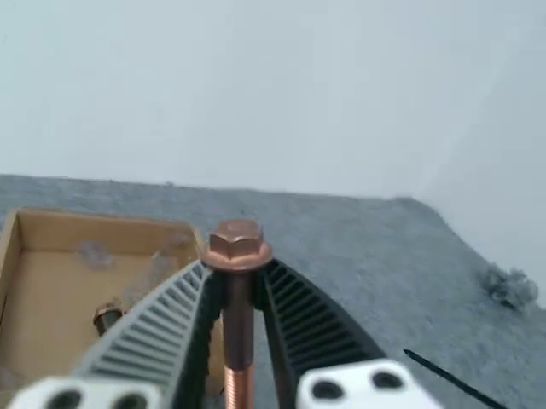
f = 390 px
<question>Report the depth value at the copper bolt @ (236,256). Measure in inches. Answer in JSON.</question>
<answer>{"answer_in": 4.2}</answer>
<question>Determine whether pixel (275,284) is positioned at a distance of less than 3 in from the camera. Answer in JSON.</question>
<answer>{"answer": false}</answer>
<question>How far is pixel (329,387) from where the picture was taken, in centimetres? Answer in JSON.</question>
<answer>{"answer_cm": 7.1}</answer>
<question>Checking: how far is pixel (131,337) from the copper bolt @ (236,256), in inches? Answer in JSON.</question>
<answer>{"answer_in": 1.4}</answer>
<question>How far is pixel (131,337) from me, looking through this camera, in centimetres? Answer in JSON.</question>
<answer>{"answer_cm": 8.3}</answer>
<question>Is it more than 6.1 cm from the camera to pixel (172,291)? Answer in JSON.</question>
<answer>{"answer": true}</answer>
